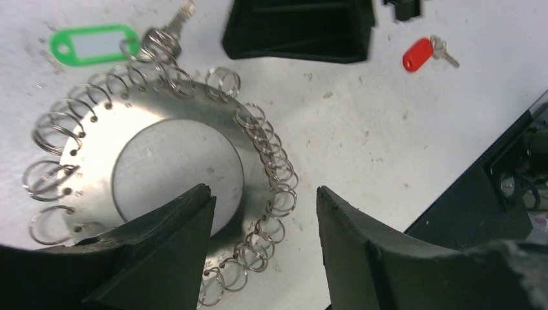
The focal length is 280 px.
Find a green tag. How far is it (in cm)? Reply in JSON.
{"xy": [86, 45], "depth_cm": 17.1}
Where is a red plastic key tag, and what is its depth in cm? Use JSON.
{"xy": [419, 53], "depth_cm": 29.4}
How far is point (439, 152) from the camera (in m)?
0.307
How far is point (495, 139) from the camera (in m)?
0.354
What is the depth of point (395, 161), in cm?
27.8
